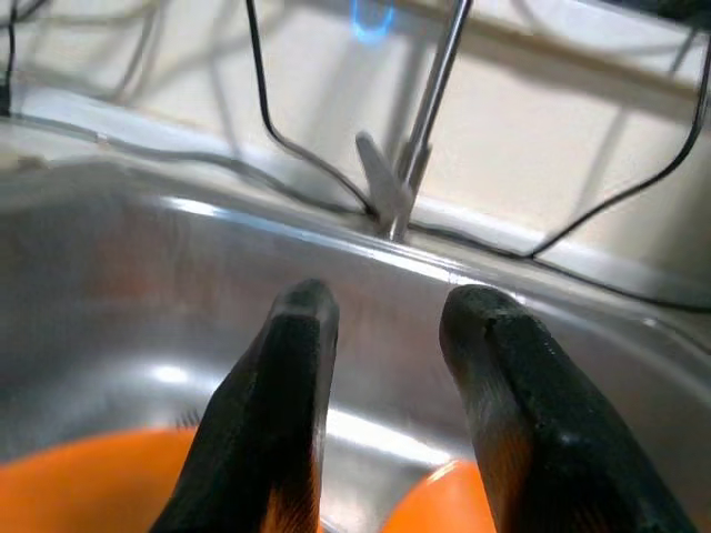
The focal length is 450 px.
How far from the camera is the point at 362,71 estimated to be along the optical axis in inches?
16.85

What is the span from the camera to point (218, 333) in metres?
0.39

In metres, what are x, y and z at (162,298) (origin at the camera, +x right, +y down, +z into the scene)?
(-0.157, 0.031, 0.362)

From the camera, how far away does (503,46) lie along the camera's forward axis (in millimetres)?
408

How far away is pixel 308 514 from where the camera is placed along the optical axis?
6.3 cm

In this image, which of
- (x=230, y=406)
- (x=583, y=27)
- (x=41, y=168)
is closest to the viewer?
(x=230, y=406)

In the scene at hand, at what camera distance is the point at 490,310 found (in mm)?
81

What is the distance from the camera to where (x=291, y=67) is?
1.414ft

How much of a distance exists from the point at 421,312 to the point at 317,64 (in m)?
0.26

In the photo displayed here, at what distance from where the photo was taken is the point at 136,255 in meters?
0.34

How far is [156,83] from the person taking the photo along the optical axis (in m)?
0.45

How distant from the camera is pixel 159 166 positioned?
0.43 m

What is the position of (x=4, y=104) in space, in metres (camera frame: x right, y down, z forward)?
(-0.334, -0.149, 0.423)

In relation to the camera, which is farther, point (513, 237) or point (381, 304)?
point (513, 237)

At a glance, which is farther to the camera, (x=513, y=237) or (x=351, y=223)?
(x=513, y=237)

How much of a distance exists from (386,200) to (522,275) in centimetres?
15.5

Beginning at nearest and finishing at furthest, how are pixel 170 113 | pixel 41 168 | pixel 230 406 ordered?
1. pixel 230 406
2. pixel 41 168
3. pixel 170 113

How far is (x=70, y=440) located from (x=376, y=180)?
0.987 ft

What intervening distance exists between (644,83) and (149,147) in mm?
476

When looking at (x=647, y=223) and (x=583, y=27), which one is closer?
(x=583, y=27)

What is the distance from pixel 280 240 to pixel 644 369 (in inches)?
11.90

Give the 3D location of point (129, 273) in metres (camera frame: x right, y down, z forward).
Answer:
(-0.174, 0.011, 0.342)
